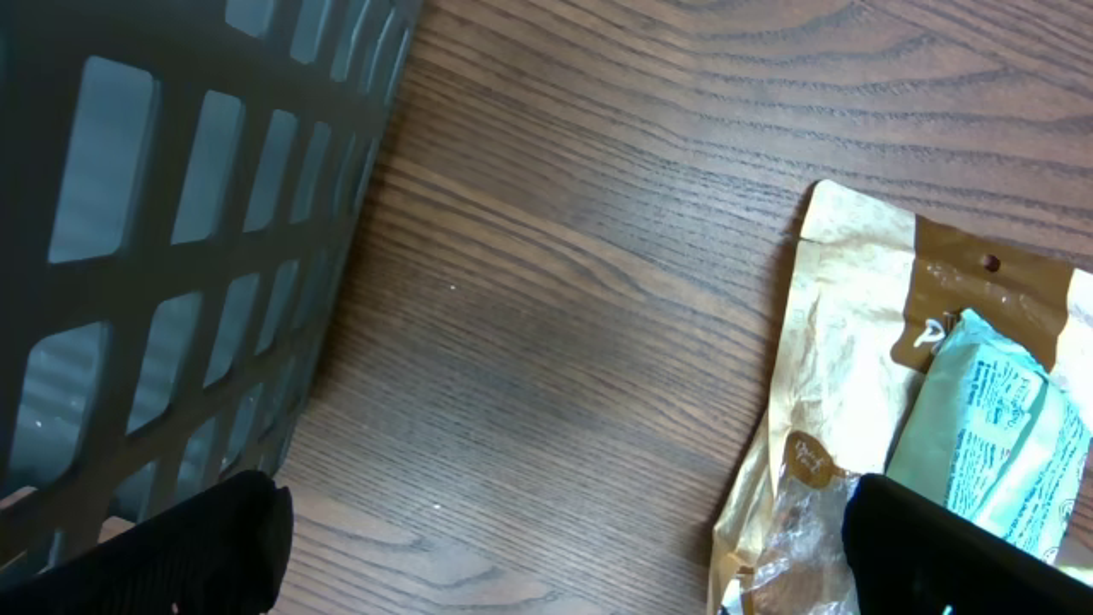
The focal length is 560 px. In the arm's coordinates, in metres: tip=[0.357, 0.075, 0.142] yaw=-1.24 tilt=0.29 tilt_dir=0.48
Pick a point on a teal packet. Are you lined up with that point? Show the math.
Teal packet: at (993, 446)
Spot straight below the gripper: (562, 329)
Offset right in the picture ≈ 0.153 m
Offset up in the picture ≈ -0.028 m
Picture right, in the arm's axes = (cos(yaw), sin(yaw)) = (cos(-1.24), sin(-1.24)) = (0.325, -0.946)
Picture up, in the arm's axes = (-sin(yaw), cos(yaw)) = (0.946, 0.325)
Move = offset right · picture right + offset up · picture up = 0.153 · (0.325, -0.946) + (-0.028) · (0.946, 0.325) = (0.023, -0.154) m
Target = tip + move = (0.357, 0.075) + (0.023, -0.154) = (0.380, -0.079) m
Length of the move = √(0.023² + (-0.154)²) = 0.156 m
Lined up (within 0.02 m)? 0.156 ≥ 0.02, so no
